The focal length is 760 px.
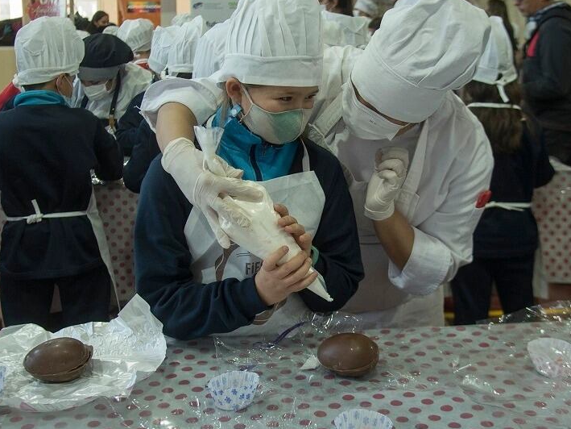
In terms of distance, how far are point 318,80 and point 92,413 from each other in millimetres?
853

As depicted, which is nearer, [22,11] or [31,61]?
[31,61]

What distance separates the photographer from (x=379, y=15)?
7.39m

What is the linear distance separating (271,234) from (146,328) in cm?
39

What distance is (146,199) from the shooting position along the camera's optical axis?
67.7 inches

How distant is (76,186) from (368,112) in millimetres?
1557

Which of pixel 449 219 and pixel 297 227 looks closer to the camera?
pixel 297 227

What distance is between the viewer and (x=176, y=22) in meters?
7.06

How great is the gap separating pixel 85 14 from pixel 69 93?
8585mm

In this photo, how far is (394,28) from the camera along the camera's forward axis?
5.69 ft

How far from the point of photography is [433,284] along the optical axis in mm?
2037

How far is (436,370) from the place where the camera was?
1578 mm

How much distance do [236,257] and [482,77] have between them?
1.79m

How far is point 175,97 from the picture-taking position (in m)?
1.92

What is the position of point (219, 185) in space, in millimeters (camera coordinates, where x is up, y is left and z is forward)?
(59, 133, 1529)

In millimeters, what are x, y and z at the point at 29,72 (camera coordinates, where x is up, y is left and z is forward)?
(580, 1050, 3103)

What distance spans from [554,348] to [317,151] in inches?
27.7

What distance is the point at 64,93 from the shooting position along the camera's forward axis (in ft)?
10.8

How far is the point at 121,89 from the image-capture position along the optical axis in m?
4.57

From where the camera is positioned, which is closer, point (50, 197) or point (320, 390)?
point (320, 390)

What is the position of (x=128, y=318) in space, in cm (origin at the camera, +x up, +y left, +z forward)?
(-24, 36, 174)

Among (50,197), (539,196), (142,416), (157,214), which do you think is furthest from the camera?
(539,196)

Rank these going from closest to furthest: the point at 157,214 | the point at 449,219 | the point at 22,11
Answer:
1. the point at 157,214
2. the point at 449,219
3. the point at 22,11
